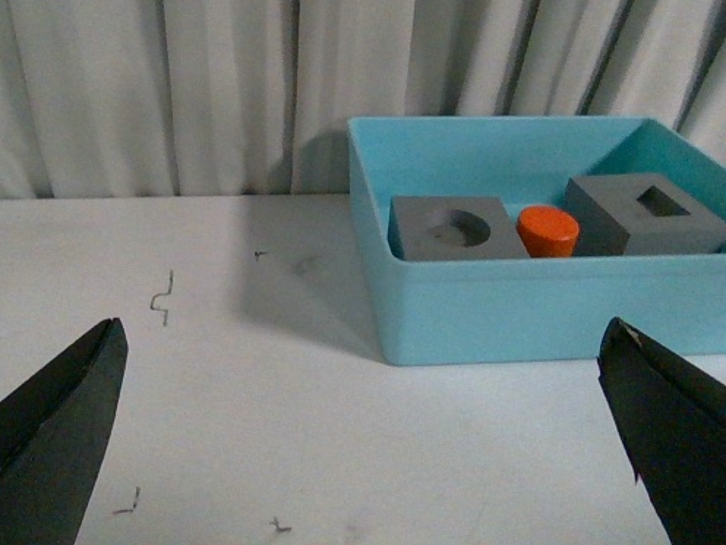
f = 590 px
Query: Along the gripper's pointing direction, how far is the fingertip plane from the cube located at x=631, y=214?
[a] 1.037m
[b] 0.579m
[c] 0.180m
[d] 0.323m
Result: d
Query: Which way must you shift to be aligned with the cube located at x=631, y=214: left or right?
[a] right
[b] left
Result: a
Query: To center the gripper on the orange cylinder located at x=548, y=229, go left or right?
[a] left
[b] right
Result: b
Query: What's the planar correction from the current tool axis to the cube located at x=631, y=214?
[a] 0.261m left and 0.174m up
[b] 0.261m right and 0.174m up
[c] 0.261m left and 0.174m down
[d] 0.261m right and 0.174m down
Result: d
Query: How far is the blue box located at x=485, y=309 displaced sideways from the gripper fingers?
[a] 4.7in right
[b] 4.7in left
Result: a
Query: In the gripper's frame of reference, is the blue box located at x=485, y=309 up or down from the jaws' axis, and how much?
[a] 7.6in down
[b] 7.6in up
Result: a
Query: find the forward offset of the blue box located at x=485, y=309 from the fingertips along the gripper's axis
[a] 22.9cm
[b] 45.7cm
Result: a
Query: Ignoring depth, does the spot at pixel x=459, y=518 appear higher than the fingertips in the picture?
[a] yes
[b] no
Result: b
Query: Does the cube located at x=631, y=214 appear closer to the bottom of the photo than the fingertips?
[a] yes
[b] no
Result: b
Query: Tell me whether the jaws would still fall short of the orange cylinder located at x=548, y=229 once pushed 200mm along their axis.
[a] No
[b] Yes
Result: b
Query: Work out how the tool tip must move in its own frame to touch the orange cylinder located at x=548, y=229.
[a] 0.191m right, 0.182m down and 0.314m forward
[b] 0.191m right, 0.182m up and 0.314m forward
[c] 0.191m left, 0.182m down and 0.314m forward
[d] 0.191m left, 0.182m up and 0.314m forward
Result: a
